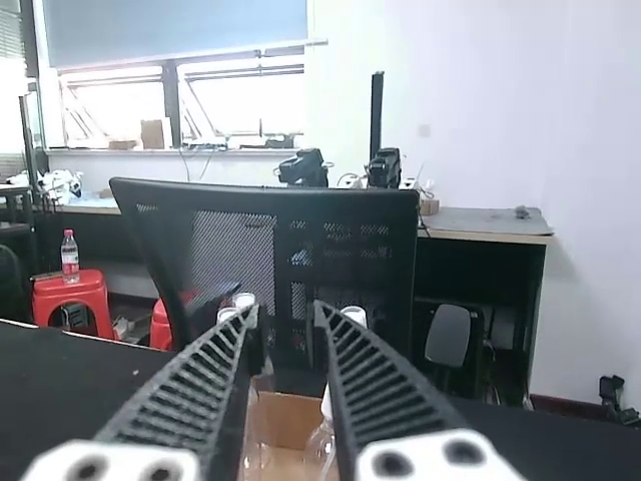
closer one? point <350, 97> / point <590, 346>
Answer in a sentence. Answer: Point <590, 346> is closer.
Please report the distance between the lens and point <153, 55>. Use m. Answer in a sentence. Answer: It's 2.32 m away.
What distance is point <228, 152> from the camera at in m? Answer in a sentence. Answer: Point <228, 152> sits about 2.23 m away.
distance camera point <355, 294>
Use m. Answer in a sentence. Answer: It's roughly 0.69 m from the lens.
Do you think point <72, 354> or point <144, 34> is closer to the camera? Tell me briefly. Answer: Closer: point <72, 354>
If you measured straight from point <590, 346> to point <355, 294> with a ruler, what would you get in m? Answer in a sentence. Answer: It comes to 1.38 m.
